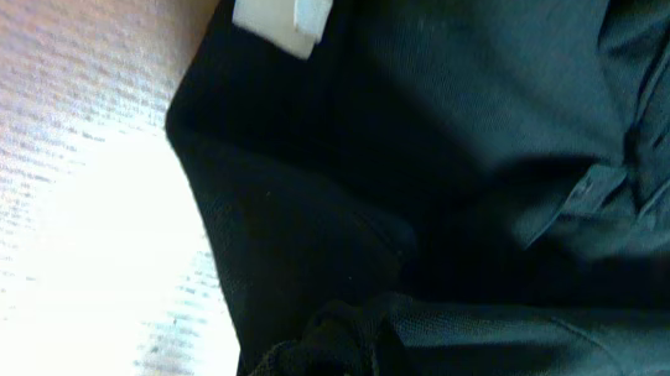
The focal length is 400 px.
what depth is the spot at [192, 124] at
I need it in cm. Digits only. 13.5
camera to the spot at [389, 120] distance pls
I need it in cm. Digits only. 15.2
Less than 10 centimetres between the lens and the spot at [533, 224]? No.
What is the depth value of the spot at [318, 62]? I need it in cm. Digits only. 13.9
